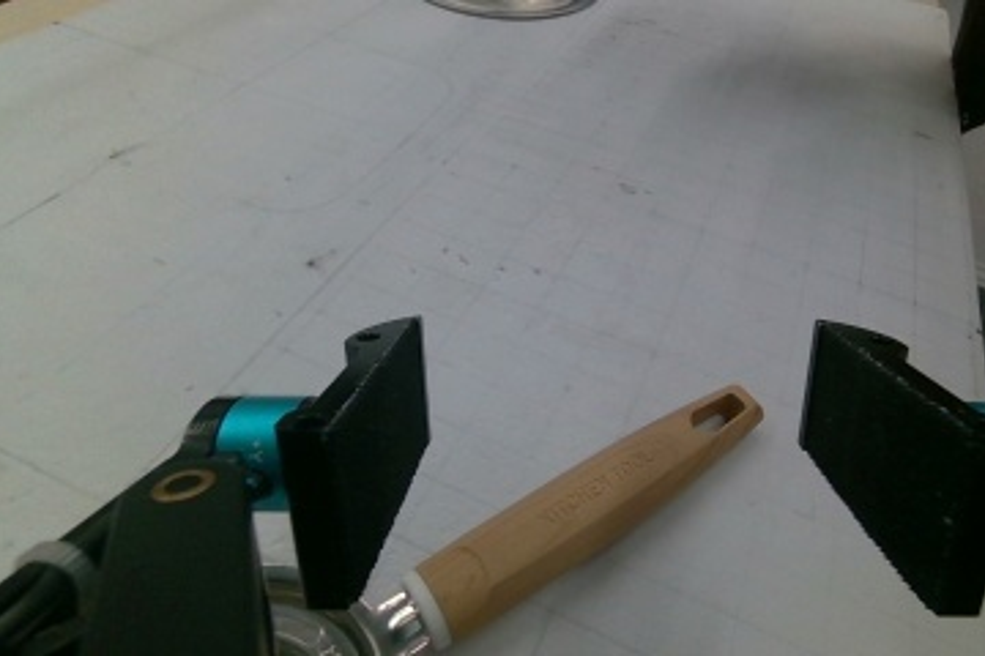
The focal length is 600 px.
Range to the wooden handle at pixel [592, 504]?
It's roughly 16.4 cm from the lens.
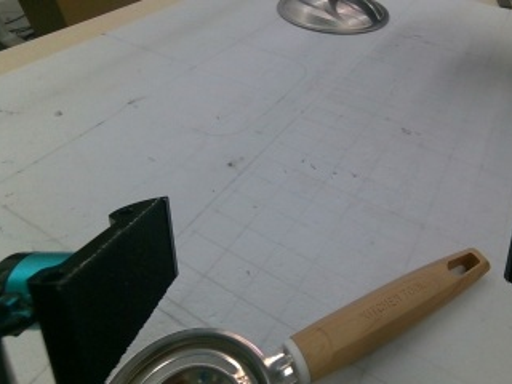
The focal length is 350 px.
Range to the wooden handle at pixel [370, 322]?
It's roughly 16.1 cm from the lens.
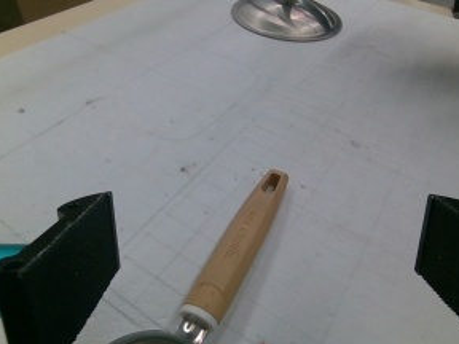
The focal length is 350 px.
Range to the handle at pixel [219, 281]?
It's roughly 17.9 cm from the lens.
